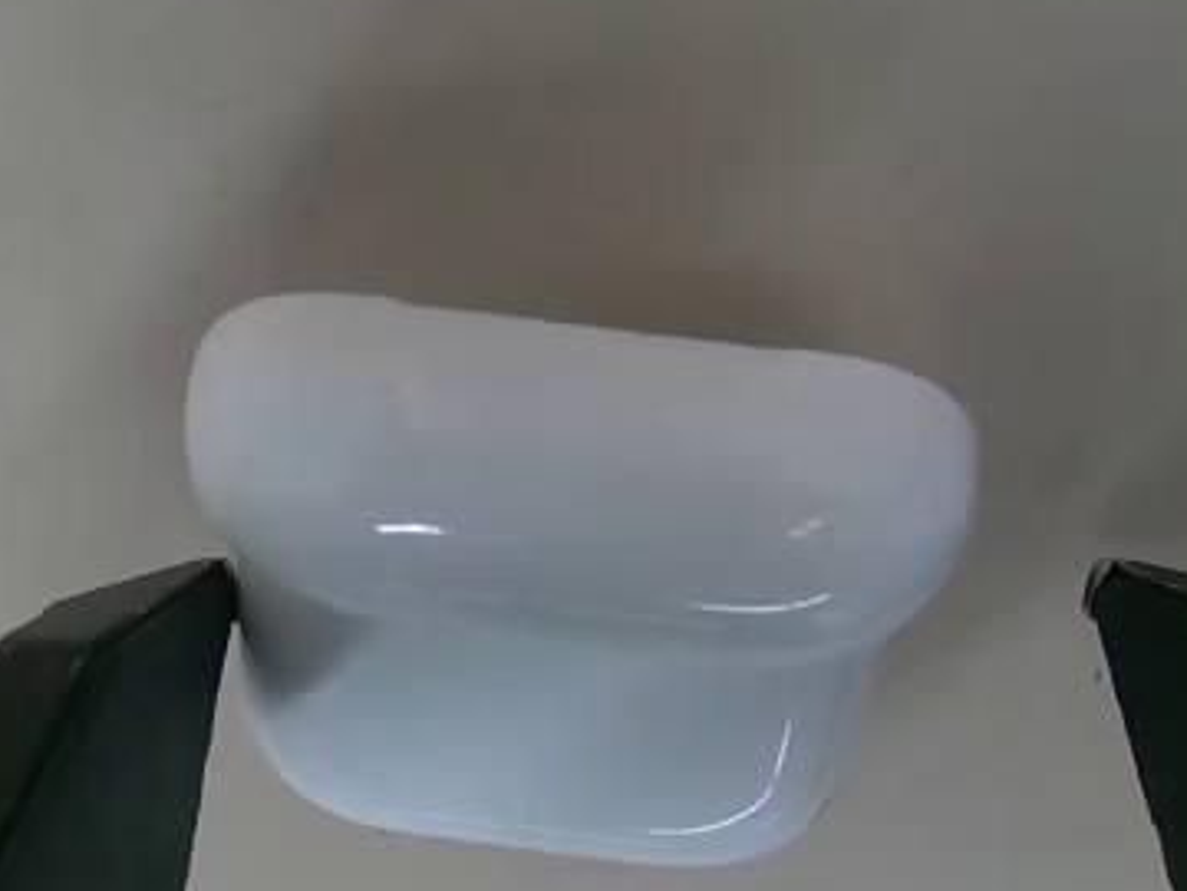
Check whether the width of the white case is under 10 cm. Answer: Yes.
